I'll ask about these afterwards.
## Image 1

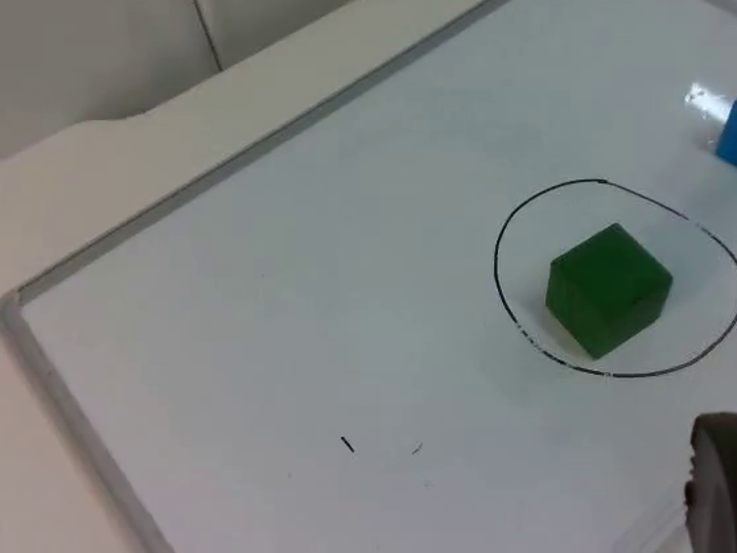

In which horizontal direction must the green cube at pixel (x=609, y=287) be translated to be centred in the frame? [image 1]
Left.
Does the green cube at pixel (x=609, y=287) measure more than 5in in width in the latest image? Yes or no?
No.
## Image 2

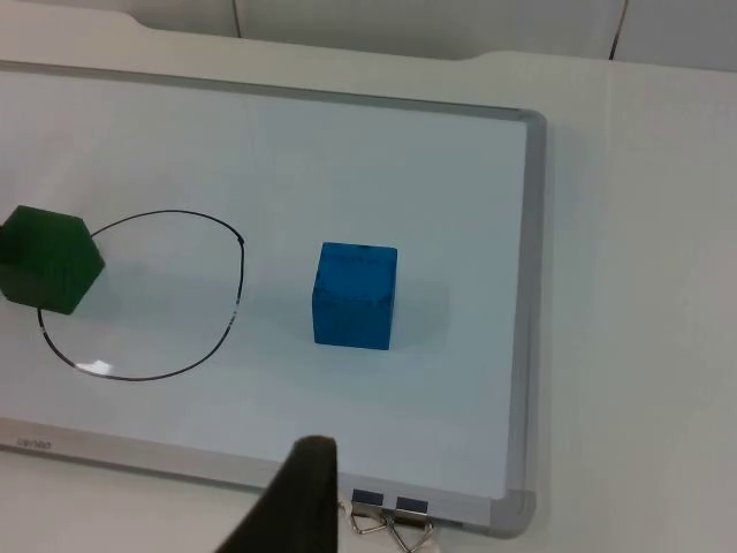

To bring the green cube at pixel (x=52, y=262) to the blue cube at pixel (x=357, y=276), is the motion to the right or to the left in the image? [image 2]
Right.
